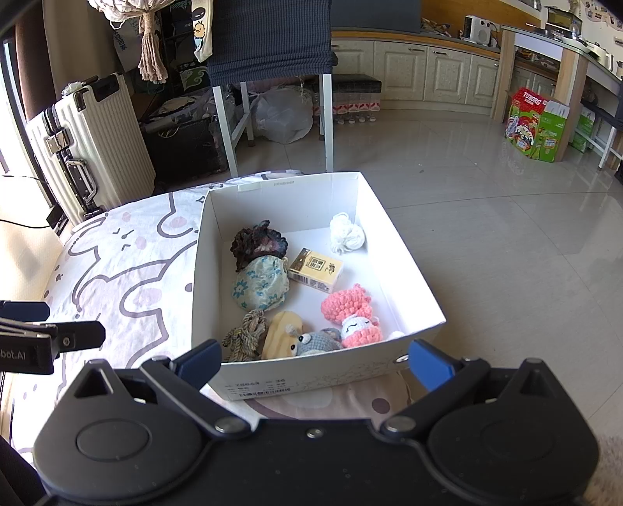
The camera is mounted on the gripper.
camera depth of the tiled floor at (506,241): 74.1 centimeters
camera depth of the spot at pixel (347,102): 124.8 centimeters
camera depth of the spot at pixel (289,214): 50.8 centimeters
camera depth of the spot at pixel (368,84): 119.7 centimeters
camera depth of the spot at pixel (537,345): 51.0 centimeters
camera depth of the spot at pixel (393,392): 33.3 centimeters
